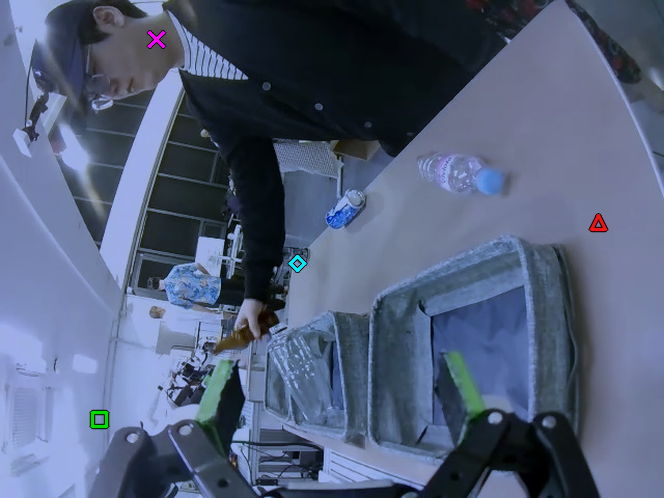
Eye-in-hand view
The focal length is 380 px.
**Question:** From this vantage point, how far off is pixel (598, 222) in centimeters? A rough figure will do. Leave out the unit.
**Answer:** 30

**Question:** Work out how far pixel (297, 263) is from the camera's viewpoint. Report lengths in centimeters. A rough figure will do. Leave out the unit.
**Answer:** 132

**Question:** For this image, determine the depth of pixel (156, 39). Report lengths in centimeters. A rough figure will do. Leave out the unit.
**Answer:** 50

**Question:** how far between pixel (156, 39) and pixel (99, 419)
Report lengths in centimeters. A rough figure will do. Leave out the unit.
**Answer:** 531

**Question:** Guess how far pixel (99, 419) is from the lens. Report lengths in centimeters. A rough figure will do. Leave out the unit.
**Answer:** 409

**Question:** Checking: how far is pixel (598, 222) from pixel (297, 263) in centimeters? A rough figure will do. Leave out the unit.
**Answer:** 109

